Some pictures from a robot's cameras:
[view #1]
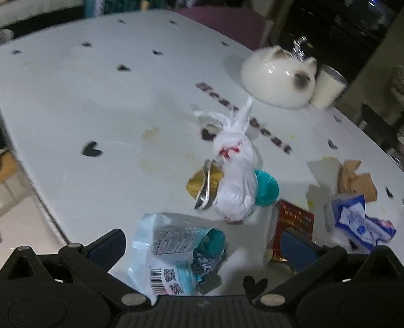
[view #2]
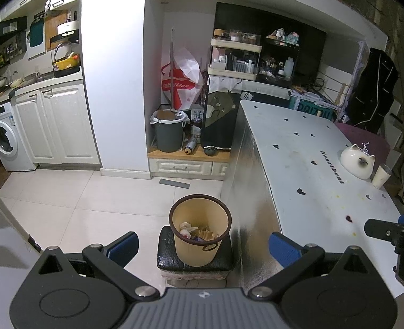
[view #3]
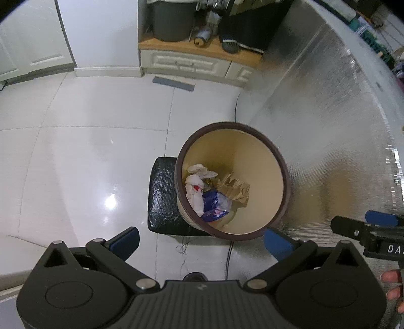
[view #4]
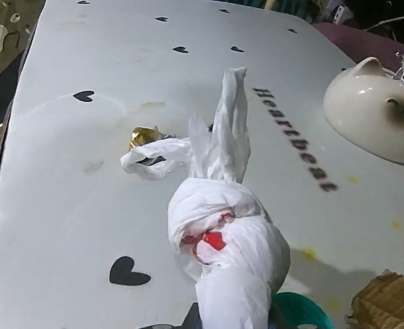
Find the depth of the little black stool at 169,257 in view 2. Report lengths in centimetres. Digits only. 84.9
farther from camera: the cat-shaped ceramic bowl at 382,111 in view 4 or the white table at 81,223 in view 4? cat-shaped ceramic bowl
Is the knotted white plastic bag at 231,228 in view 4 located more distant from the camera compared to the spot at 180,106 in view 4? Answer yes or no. no
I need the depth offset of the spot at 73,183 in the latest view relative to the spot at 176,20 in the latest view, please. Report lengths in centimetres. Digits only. -38.7
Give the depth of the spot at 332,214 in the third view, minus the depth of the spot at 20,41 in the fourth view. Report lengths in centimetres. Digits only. -59.9
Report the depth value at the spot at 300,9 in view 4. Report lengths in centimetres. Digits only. 103.1
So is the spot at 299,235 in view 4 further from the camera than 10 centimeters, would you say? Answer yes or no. yes
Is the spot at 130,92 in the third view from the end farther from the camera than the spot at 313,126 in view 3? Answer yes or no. yes
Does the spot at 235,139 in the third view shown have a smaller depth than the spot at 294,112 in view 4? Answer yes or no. yes
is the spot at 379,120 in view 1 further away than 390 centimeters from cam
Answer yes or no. no
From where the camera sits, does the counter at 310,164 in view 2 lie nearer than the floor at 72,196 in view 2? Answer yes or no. yes
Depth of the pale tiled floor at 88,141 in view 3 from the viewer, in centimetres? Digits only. 79.5
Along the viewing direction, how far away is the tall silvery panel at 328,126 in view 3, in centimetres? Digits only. 33.7
